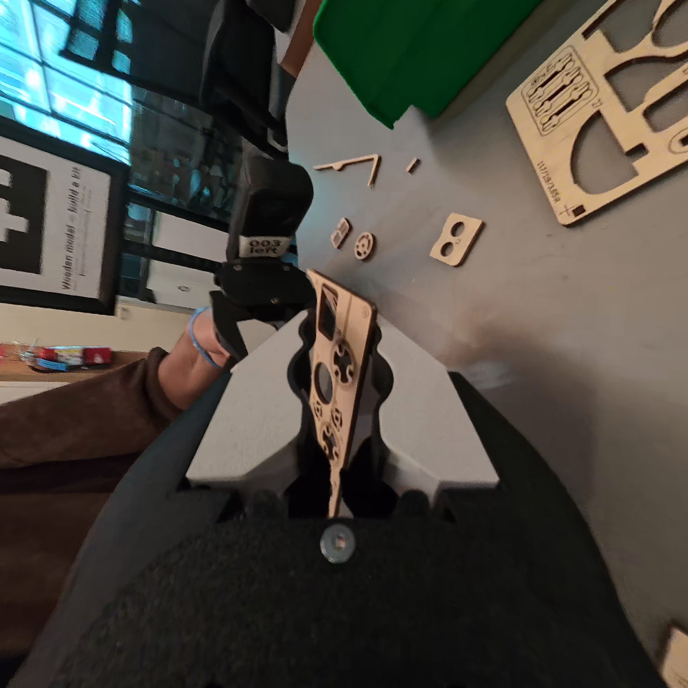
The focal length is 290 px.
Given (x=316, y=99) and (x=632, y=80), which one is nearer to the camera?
(x=632, y=80)

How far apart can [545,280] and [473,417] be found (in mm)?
105

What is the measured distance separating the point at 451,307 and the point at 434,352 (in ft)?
0.100

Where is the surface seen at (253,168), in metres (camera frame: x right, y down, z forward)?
(-0.053, -0.103, 0.170)

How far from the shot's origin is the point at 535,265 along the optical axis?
0.483 ft

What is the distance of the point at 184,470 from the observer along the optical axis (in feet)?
0.214

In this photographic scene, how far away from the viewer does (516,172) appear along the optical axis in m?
0.160

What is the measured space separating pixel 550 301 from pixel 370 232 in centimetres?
16.0

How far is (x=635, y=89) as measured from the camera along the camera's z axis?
0.401ft

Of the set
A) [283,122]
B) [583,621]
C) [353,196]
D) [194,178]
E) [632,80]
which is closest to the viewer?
[583,621]

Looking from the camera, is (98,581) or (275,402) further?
(275,402)

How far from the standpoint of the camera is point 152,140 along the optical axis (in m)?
3.173

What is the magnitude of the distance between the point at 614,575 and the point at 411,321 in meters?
0.154

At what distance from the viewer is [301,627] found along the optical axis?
0.041 metres

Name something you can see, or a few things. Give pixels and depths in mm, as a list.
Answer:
- flat wooden panel (340, 368): 145 mm
- two-hole plate (457, 239): 180 mm
- grey counter (540, 335): 143 mm
- small disc (363, 245): 258 mm
- punched sheet (603, 123): 130 mm
- green bin (413, 52): 163 mm

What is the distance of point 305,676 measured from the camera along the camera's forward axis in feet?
0.121

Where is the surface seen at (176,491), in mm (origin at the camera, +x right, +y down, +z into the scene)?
(-36, 31, 61)

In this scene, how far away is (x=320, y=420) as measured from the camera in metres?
0.170
